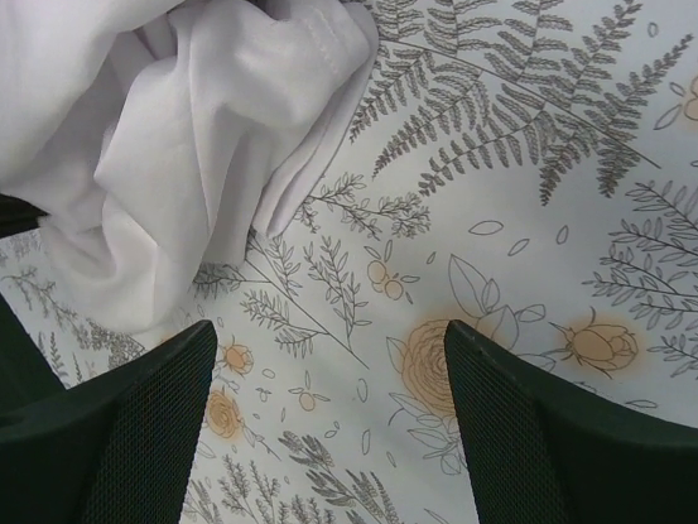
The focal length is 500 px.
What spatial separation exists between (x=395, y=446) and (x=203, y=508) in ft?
0.491

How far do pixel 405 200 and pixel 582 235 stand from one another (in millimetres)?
65

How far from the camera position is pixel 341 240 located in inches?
8.52

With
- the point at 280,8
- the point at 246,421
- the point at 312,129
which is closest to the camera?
the point at 280,8

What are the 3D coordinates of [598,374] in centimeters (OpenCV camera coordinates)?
(8.5, 3.8, 16.9)

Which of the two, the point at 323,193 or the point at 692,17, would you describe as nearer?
the point at 692,17

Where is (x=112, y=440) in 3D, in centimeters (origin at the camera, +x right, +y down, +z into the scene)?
(-3.9, 3.0, 8.0)

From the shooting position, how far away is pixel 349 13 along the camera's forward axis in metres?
0.189

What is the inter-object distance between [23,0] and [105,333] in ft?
0.728

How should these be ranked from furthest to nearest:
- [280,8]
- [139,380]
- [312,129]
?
[312,129]
[280,8]
[139,380]

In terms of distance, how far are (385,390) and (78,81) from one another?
16.6 cm

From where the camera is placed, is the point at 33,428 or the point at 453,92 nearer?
the point at 33,428

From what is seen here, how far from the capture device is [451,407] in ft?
0.656

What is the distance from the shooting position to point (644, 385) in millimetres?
162

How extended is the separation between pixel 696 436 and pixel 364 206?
15.4 cm

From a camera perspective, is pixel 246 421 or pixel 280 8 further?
pixel 246 421

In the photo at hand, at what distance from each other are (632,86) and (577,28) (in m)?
0.026

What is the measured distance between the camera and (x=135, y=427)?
3.52 inches

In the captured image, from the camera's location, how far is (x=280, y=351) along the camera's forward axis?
0.244m

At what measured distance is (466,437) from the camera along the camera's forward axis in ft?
0.419

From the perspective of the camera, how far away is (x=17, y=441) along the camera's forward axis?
0.191 feet

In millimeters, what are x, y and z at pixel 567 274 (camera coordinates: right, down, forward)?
(74, 4, 171)

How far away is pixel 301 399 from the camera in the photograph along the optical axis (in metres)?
0.241
